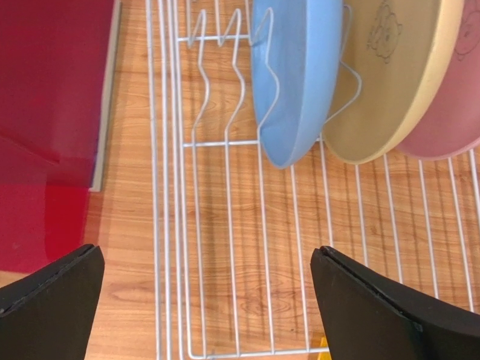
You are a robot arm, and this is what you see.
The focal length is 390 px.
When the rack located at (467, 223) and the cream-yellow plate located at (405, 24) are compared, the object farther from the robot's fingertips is the rack.
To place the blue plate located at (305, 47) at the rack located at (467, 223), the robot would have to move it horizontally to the right in the image.
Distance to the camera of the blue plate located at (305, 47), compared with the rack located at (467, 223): closer.
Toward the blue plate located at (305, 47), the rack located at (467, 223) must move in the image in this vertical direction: up.
